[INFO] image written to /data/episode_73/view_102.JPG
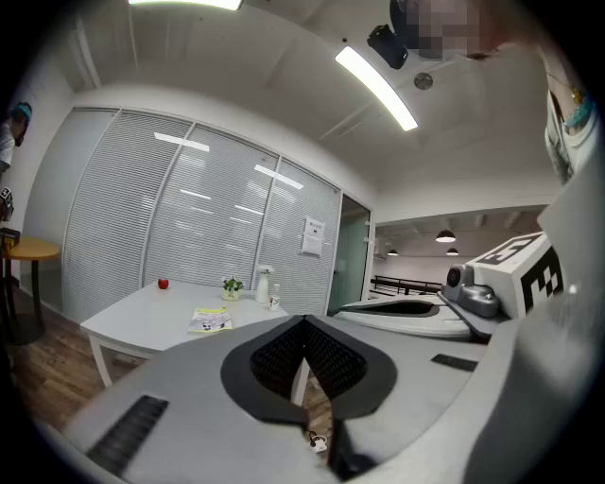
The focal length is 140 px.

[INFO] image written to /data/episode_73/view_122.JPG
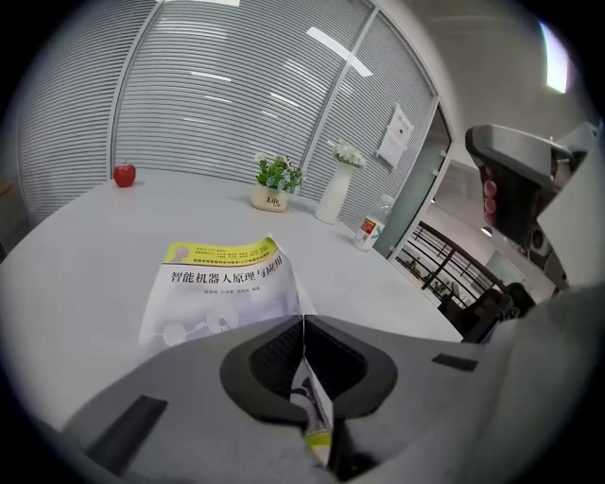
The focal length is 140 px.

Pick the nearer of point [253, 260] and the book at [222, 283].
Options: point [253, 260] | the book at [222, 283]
the book at [222, 283]
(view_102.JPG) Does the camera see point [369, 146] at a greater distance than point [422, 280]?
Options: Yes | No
No
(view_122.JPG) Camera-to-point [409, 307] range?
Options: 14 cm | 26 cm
26 cm
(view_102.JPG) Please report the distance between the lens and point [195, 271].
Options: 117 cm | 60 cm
117 cm
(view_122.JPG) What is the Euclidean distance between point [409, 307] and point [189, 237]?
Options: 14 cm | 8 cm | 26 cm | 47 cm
47 cm
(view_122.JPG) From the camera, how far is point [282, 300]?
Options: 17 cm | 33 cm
17 cm
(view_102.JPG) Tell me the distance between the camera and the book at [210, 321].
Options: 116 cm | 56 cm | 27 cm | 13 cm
56 cm
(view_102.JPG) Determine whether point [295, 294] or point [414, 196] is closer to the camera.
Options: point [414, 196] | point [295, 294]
point [295, 294]
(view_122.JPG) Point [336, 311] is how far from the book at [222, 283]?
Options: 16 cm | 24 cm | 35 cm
16 cm
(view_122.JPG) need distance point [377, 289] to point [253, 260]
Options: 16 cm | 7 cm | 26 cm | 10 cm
26 cm
